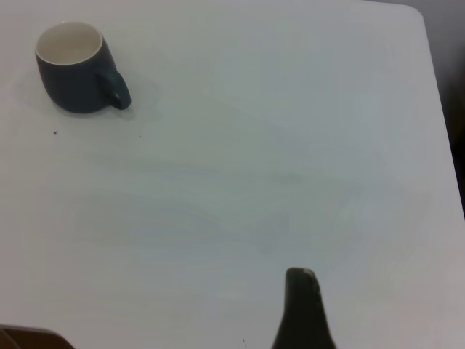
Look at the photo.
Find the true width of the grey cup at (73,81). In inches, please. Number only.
3.7

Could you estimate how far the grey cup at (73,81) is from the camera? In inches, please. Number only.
21.2

